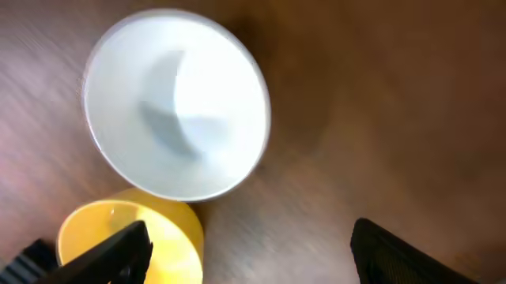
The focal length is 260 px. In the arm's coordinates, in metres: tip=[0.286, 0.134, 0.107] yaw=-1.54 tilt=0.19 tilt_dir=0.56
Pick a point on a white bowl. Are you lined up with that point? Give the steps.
White bowl: at (178, 102)
Where the gripper would land: (267, 142)
Error right in the image ≈ -0.071 m
Error up in the image ≈ 0.031 m
Image right, in the arm's axes = (cos(yaw), sin(yaw)) = (cos(-1.54), sin(-1.54)) = (0.031, -1.000)
Image up, in the arm's axes = (-sin(yaw), cos(yaw)) = (1.000, 0.031)
Move = error right × image right + error up × image up = -0.071 × (0.031, -1.000) + 0.031 × (1.000, 0.031) = (0.029, 0.072) m
New position = tip + move = (0.286, 0.134) + (0.029, 0.072) = (0.315, 0.206) m
Distance to move = √(0.029² + 0.072²) = 0.078 m
Lined up (within 0.02 m)? 0.078 ≥ 0.02, so no
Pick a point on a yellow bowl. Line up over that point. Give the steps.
Yellow bowl: at (171, 246)
Where the gripper would land: (267, 142)
Error right in the image ≈ -0.089 m
Error up in the image ≈ -0.108 m
Image right, in the arm's axes = (cos(yaw), sin(yaw)) = (cos(-1.54), sin(-1.54)) = (0.031, -1.000)
Image up, in the arm's axes = (-sin(yaw), cos(yaw)) = (1.000, 0.031)
Move = error right × image right + error up × image up = -0.089 × (0.031, -1.000) + (-0.108) × (1.000, 0.031) = (-0.111, 0.086) m
New position = tip + move = (0.286, 0.134) + (-0.111, 0.086) = (0.175, 0.220) m
Distance to move = √((-0.111)² + 0.086²) = 0.140 m
Lined up before the move (within 0.02 m)? 0.140 ≥ 0.02, so no
